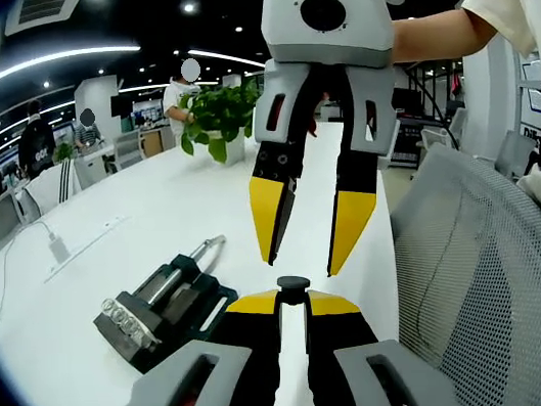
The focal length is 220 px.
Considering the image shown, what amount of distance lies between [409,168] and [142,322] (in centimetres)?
348.1

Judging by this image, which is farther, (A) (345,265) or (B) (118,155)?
(B) (118,155)

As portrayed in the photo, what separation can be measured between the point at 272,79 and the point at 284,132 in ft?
0.136

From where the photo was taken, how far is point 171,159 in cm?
101.8

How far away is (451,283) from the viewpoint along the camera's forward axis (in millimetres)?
163

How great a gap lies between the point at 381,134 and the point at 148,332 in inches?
9.55

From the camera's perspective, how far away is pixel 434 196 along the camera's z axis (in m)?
0.246

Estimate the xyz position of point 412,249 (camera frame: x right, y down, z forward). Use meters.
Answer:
(0.199, 0.066, 0.253)

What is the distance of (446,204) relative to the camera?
0.710 ft

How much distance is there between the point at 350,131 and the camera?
112 millimetres

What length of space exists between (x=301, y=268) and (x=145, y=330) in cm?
20.6

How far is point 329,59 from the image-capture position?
112 mm

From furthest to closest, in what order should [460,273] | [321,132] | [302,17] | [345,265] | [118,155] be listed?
[118,155]
[321,132]
[345,265]
[460,273]
[302,17]

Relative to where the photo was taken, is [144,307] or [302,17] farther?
[144,307]

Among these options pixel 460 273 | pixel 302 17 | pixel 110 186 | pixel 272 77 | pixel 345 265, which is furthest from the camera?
pixel 110 186

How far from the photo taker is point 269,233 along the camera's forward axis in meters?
0.126

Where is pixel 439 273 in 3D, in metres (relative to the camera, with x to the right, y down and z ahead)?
(0.194, 0.084, 0.186)

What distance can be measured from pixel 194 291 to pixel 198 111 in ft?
2.020

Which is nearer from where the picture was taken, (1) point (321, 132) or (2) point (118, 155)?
(1) point (321, 132)

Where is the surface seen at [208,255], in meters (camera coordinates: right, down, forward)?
(-0.098, 0.081, 0.322)

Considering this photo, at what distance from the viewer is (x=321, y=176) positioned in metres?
0.589

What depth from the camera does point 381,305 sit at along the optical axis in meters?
0.202

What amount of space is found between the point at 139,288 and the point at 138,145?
3.249 meters
